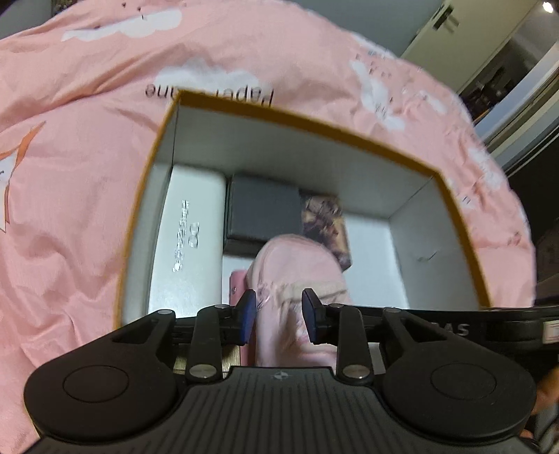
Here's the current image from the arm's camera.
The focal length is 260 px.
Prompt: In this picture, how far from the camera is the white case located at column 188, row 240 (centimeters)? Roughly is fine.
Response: 20

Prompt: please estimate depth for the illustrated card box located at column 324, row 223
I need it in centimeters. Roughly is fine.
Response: 28

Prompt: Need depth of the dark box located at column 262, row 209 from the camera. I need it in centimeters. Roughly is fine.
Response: 24

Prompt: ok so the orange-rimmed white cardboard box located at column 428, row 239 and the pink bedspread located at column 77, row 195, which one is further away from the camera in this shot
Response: orange-rimmed white cardboard box

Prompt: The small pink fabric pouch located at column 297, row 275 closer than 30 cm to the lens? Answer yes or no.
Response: Yes

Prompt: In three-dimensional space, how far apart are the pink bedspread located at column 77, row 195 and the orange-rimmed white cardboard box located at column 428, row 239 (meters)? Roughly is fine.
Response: 0.38

